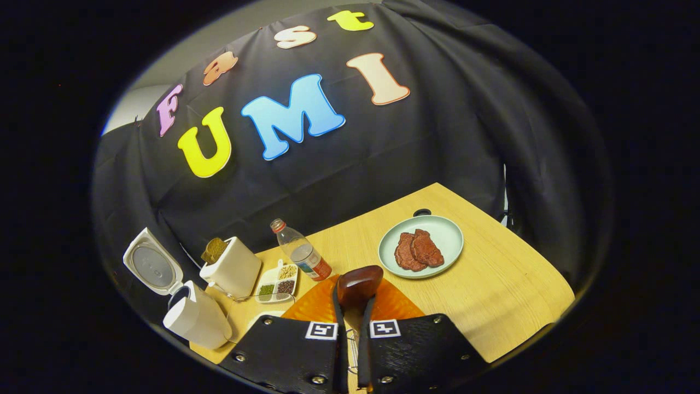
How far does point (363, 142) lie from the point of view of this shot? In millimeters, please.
It's 563 mm away.
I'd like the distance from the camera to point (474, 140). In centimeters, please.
53.9 cm, roughly.
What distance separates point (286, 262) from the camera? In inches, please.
It's about 20.4 in away.
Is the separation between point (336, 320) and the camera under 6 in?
Yes.
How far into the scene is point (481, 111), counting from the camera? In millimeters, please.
Roughly 469 mm.
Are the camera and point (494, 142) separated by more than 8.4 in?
Yes.
